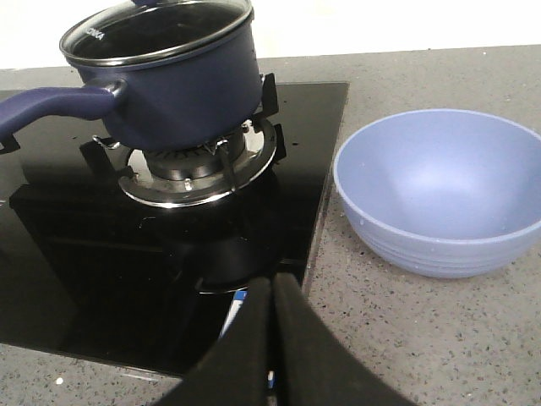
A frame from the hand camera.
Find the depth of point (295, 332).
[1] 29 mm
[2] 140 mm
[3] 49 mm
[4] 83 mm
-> [4] 83 mm
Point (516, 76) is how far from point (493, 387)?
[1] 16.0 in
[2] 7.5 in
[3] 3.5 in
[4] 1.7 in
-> [1] 16.0 in
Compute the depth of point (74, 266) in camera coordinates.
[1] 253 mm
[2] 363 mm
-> [2] 363 mm
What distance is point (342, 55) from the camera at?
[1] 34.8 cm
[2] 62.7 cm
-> [2] 62.7 cm
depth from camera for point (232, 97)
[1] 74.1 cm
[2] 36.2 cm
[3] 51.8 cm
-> [2] 36.2 cm
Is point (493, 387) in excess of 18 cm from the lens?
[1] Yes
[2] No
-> [1] Yes
